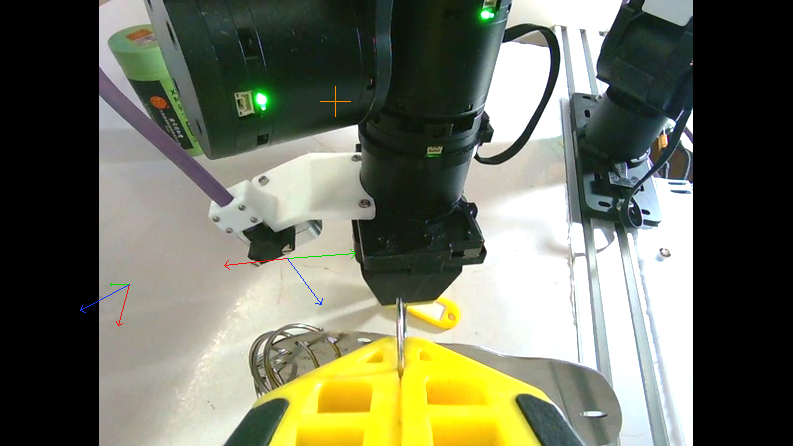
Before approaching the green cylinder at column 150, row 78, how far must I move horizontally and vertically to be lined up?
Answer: 206 mm left and 50 mm up should do it.
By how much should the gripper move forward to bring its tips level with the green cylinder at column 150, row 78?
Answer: It's 249 mm.
